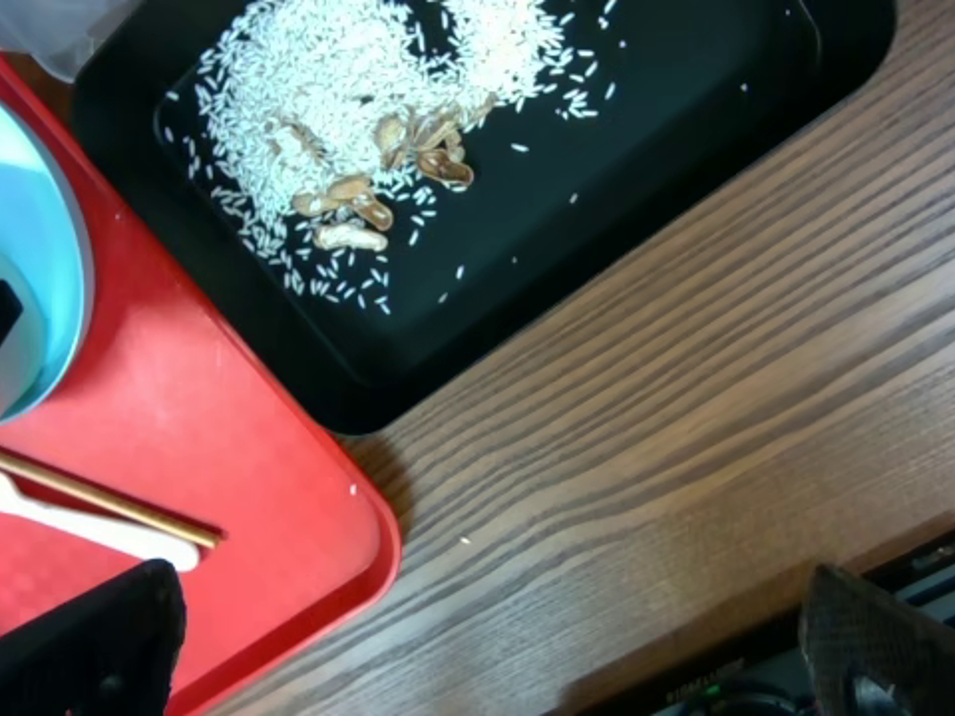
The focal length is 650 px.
### Do we move right or left to line up with the red tray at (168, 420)?
left

### Robot, how far forward along the tool axis is the red tray from your fingertips?
about 22.0 cm

